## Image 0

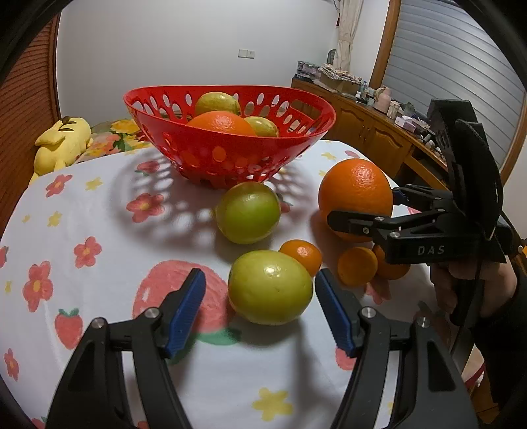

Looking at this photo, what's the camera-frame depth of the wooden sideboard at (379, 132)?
119.8 cm

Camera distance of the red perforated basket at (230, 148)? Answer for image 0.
14.5 cm

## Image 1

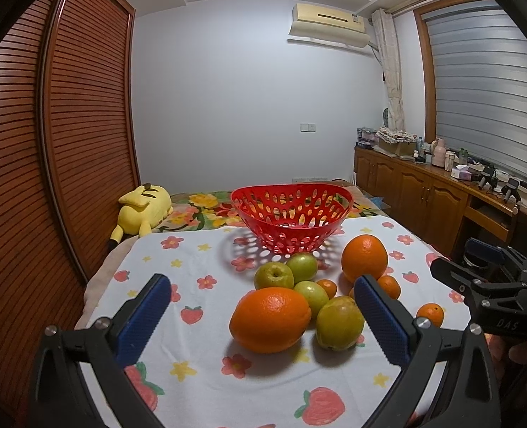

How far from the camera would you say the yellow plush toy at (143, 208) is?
95.8 cm

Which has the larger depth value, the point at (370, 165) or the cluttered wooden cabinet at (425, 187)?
The point at (370, 165)

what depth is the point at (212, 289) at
34.0 cm

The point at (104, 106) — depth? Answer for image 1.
76.6 cm

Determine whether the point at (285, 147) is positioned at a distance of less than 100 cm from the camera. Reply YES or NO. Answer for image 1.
NO

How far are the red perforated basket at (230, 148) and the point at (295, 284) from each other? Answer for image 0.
10.5 cm

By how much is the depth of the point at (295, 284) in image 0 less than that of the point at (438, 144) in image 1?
121.4 cm

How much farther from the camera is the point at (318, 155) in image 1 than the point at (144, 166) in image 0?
209.7 cm

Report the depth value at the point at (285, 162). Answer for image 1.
232.7 cm

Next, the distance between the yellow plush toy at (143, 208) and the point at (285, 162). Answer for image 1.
168.9 cm

